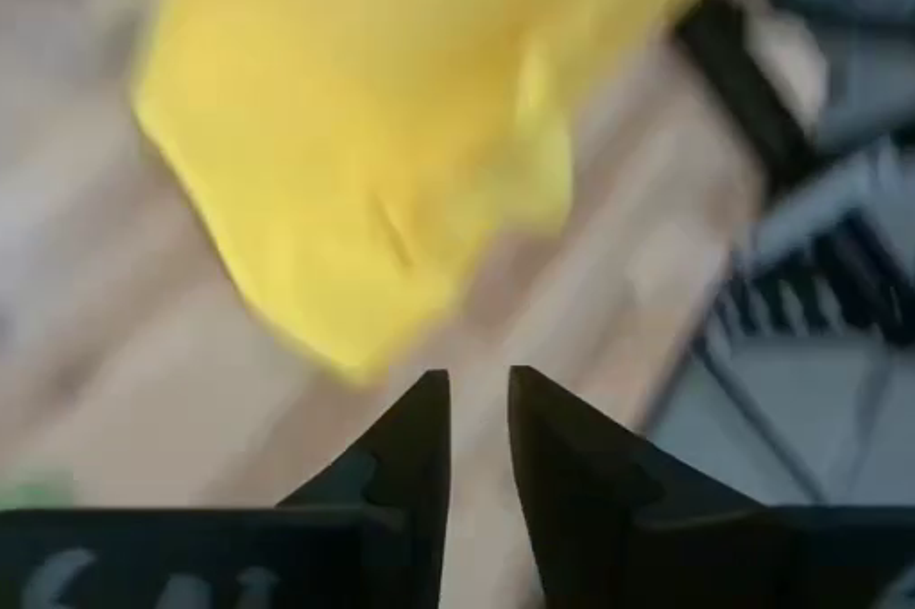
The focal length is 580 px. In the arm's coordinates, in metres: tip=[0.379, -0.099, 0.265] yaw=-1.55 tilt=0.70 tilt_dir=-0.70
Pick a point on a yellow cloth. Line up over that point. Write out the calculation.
Yellow cloth: pixel (359, 92)
Where the gripper would land: (220, 386)
Offset right in the image ~ 0.079 m
Offset up in the image ~ 0.200 m
Image right, in the arm's axes = (cos(yaw), sin(yaw)) = (cos(-1.55), sin(-1.55)) = (0.021, -1.000)
Image up, in the arm's axes = (-sin(yaw), cos(yaw)) = (1.000, 0.021)
Move = offset right * image right + offset up * image up = 0.079 * (0.021, -1.000) + 0.200 * (1.000, 0.021) = (0.202, -0.075) m
New position = tip + move = (0.379, -0.099) + (0.202, -0.075) = (0.581, -0.174) m
Length of the move = sqrt(0.202**2 + (-0.075)**2) = 0.215 m
Lined up to begin with (within 0.02 m)? 0.215 >= 0.02, so no
